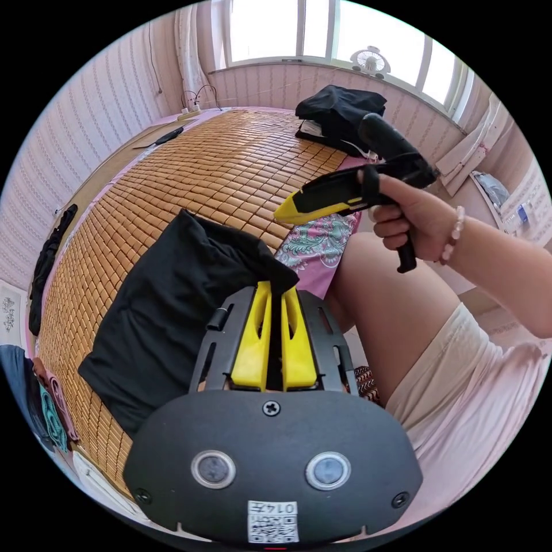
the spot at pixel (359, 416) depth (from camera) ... 4 cm
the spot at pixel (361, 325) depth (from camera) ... 28 cm
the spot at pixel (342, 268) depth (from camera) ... 32 cm
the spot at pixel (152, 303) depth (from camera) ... 22 cm
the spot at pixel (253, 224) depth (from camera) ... 30 cm
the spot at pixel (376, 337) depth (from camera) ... 24 cm
